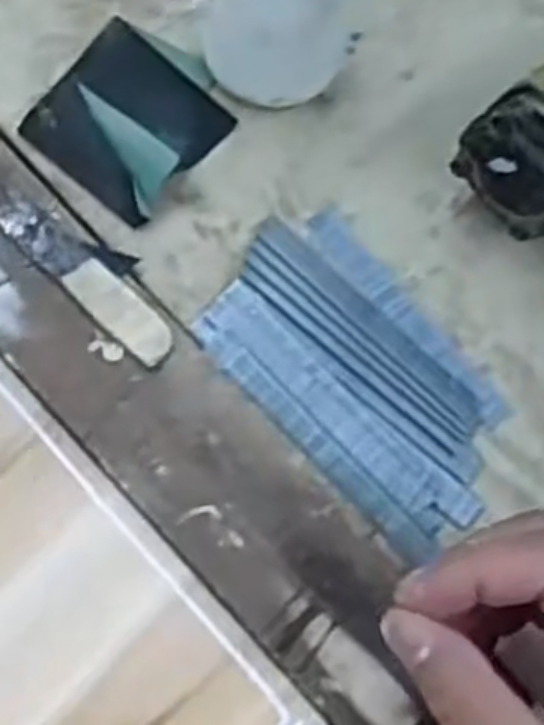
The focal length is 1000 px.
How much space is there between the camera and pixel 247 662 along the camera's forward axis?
0.366 m

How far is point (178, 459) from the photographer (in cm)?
38.6

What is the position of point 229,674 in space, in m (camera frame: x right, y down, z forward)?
(-0.016, 0.108, 0.365)

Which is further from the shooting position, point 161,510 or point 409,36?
point 409,36

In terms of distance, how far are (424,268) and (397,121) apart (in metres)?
0.076

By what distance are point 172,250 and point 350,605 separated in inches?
6.28

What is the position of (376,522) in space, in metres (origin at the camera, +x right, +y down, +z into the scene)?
(0.039, 0.061, 0.404)

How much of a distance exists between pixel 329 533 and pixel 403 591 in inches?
2.81

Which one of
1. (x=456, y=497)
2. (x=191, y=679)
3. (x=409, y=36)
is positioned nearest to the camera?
(x=191, y=679)

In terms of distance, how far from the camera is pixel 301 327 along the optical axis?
42.5 cm

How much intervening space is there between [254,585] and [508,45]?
0.285 metres

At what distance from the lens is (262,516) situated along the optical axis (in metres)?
0.391

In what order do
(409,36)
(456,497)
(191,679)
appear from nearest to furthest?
(191,679) → (456,497) → (409,36)

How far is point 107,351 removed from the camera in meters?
0.403

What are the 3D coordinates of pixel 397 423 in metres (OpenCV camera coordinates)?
(0.050, 0.024, 0.419)

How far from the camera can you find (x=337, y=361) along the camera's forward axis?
424 mm

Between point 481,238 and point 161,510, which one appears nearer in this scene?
point 161,510

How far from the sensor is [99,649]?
0.362 meters

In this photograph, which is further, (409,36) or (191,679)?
(409,36)

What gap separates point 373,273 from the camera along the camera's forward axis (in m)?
0.440

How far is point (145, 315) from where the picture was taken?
0.408 meters

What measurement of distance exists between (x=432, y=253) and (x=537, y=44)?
128 millimetres

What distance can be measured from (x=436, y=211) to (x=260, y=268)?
8.5cm
